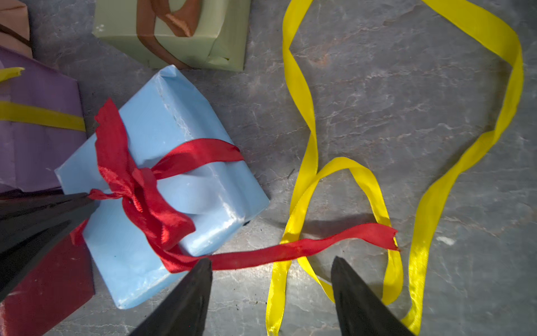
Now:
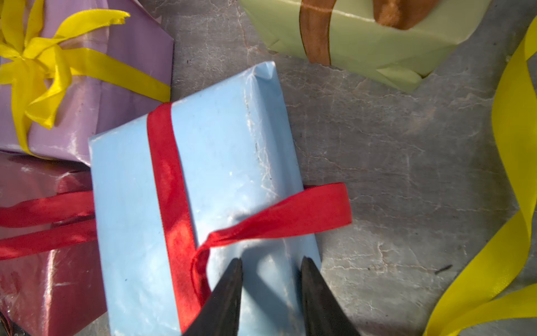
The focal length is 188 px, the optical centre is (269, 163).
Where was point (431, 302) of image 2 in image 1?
[290, 197]
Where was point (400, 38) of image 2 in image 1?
[194, 41]
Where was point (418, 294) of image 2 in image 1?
[283, 195]
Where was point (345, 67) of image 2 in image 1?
[200, 66]
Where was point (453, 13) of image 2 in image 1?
[208, 23]
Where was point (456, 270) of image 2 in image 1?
[297, 171]
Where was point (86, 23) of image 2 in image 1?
out of view
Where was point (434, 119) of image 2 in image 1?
[260, 83]
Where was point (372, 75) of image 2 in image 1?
[214, 67]
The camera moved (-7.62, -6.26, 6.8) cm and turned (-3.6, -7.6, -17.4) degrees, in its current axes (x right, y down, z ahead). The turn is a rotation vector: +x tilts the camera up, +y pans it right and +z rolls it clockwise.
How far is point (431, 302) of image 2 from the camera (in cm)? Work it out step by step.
Same point in image 1: (290, 197)
Lens distortion: small, but non-square pixels can throw off triangulation
Depth ≈ 13.6 cm
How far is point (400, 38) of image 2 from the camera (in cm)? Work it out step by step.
Same point in image 1: (194, 41)
Lens distortion: small, but non-square pixels can throw off triangulation
Depth ≈ 9.4 cm
